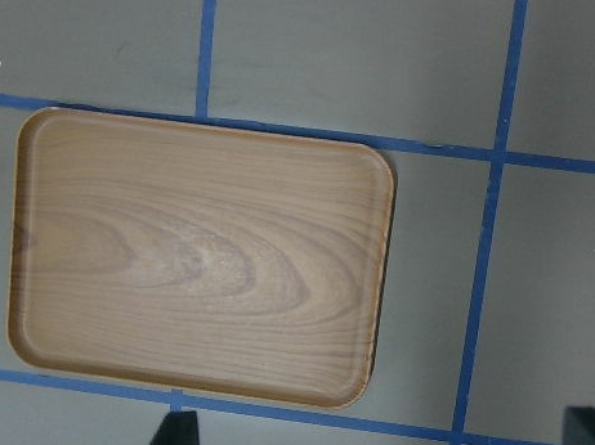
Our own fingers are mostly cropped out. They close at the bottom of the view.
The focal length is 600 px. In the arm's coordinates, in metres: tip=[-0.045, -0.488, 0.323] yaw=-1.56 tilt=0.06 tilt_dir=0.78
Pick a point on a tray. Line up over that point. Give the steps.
Tray: at (191, 256)
Going straight down, the gripper lands at: (366, 251)
Offset right in the picture ≈ -0.146 m
Offset up in the picture ≈ -0.001 m
Picture right, in the arm's axes = (cos(yaw), sin(yaw)) = (cos(-1.56), sin(-1.56)) = (0.011, -1.000)
Picture up, in the arm's axes = (-sin(yaw), cos(yaw)) = (1.000, 0.011)
Move = offset right * picture right + offset up * picture up = -0.146 * (0.011, -1.000) + (-0.001) * (1.000, 0.011) = (-0.003, 0.146) m
Target = tip + move = (-0.045, -0.488) + (-0.003, 0.146) = (-0.048, -0.342) m
Distance to move = sqrt((-0.003)^2 + 0.146^2) = 0.146 m
Lined up before the move (within 0.02 m)? 0.146 >= 0.02, so no
